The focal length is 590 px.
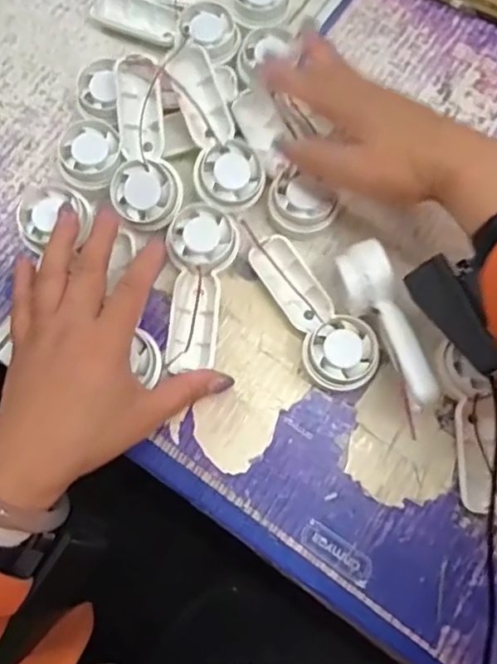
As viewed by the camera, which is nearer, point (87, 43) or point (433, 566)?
point (433, 566)

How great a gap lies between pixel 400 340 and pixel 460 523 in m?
0.120

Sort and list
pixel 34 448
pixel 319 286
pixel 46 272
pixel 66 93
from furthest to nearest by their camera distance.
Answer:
pixel 66 93 → pixel 319 286 → pixel 46 272 → pixel 34 448

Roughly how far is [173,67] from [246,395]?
22.4 centimetres

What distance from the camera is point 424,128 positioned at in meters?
0.330

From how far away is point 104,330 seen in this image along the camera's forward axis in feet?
1.101

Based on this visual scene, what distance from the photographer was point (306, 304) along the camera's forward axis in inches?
15.39

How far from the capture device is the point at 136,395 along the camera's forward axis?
33.8 cm

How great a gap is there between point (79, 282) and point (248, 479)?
15.8cm

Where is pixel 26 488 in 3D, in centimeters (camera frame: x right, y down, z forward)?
(-11.3, 8.0, 30.6)

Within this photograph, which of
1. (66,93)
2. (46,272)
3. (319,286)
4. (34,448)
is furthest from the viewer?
(66,93)

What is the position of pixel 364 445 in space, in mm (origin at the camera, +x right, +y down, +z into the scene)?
(74, 71, 374)

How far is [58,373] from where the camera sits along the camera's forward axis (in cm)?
32.3

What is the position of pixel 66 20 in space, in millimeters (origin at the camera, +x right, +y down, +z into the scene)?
(-138, -236, 446)

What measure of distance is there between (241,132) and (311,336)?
0.158 m

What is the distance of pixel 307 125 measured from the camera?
0.421 meters

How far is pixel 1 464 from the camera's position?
0.307 m

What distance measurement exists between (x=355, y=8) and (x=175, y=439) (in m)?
0.352

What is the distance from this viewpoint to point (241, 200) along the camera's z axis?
0.391 metres

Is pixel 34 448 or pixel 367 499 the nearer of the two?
pixel 34 448

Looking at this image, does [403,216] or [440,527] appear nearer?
[440,527]

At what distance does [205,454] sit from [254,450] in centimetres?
3.1

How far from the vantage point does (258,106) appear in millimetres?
417
